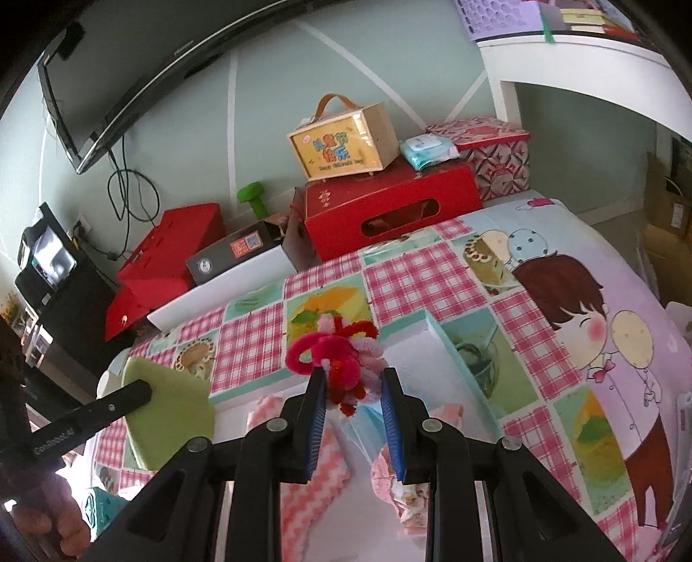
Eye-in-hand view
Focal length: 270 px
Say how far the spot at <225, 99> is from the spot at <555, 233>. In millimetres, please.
746 millimetres

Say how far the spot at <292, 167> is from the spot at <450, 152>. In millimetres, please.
405 millimetres

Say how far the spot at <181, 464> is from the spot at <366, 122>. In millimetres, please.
515 millimetres

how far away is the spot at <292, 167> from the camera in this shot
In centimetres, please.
61.8 centimetres

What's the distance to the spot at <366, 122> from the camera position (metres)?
0.398 metres

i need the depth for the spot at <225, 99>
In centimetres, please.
45.8 centimetres

